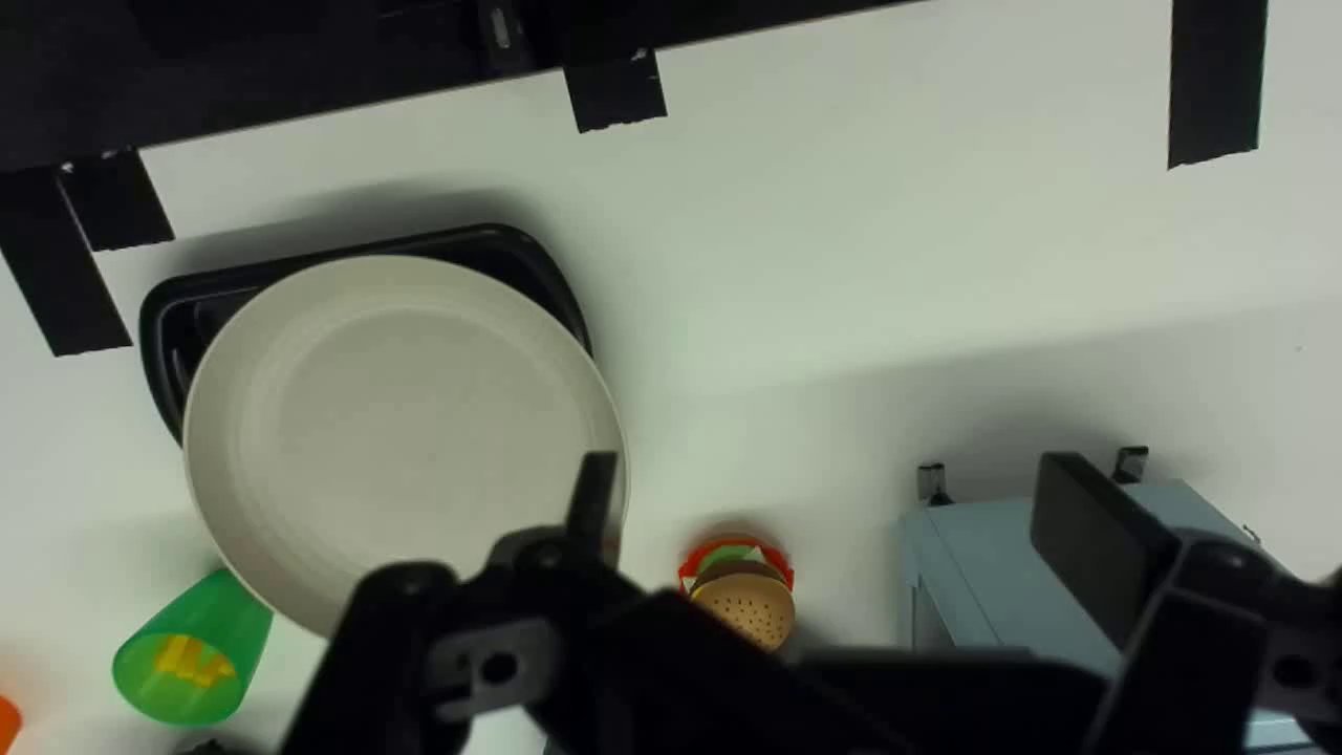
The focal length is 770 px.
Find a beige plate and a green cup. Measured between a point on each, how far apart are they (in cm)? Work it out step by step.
Beige plate: pixel (398, 405), depth ≈ 46.2 cm
Green cup: pixel (184, 664), depth ≈ 48.9 cm
Difference in the image plane ≈ 22.1 cm
Depth difference = 48.9 - 46.2 = 2.7 cm
Total distance = √(difference in the image plane² + depth difference²) = √(22.1² + 2.7²) = 22.3 cm
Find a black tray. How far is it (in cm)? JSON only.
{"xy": [193, 302], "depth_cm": 43.3}
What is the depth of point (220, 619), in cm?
48.7
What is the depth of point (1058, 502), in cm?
14.7
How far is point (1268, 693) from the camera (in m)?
0.115
